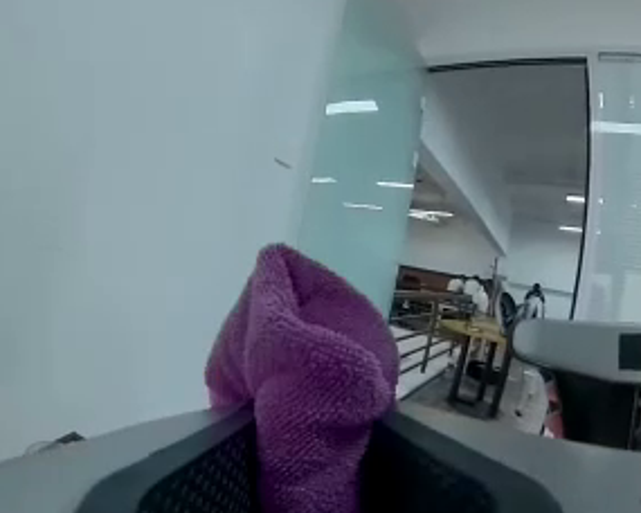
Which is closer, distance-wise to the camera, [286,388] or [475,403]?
[286,388]

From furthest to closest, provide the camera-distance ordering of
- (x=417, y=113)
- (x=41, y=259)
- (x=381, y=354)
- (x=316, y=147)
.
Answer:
1. (x=417, y=113)
2. (x=316, y=147)
3. (x=41, y=259)
4. (x=381, y=354)

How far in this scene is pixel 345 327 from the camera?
10.5cm

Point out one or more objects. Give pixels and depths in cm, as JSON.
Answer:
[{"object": "purple cloth", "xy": [304, 349], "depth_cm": 8.8}]

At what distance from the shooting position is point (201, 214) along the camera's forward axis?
0.875 meters

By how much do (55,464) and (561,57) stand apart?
7.138ft

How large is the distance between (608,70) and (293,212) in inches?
67.63

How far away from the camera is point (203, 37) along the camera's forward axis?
775 mm

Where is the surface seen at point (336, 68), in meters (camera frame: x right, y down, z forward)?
(0.064, -0.722, 1.201)

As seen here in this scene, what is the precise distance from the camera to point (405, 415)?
96mm

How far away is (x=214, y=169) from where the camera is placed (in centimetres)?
88.3

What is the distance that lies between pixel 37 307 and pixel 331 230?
992mm

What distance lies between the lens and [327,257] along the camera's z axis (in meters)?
1.319

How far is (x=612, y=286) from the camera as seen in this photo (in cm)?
124.1

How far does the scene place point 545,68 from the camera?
1.538 meters

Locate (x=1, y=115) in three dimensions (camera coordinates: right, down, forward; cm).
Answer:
(-60.4, -26.0, 46.7)

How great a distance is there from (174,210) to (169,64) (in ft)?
1.208

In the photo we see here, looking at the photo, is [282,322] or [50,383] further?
[50,383]
